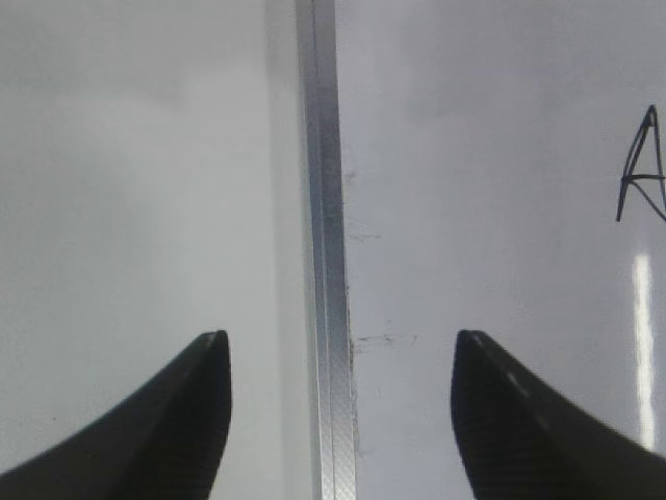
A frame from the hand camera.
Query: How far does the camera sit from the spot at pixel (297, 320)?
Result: 26.4 cm.
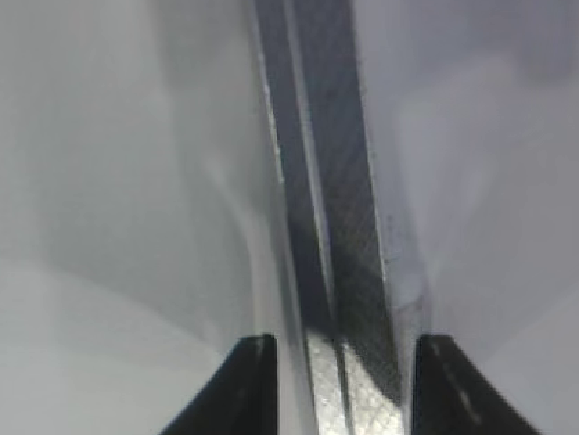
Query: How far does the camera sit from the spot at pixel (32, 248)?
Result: 12.9 cm.
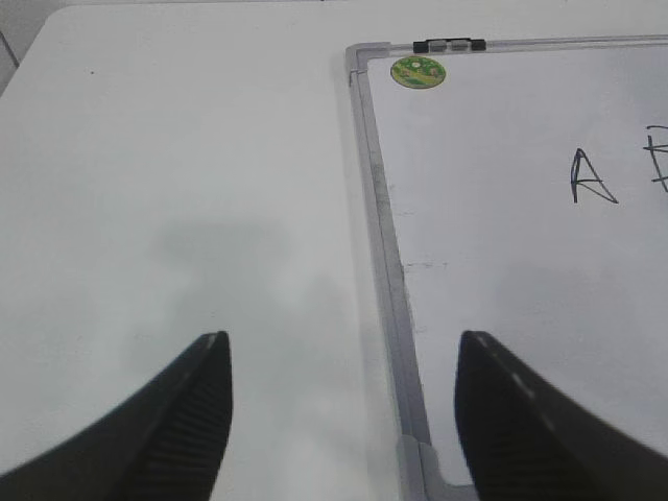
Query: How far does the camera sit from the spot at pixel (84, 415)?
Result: 30.4 cm.
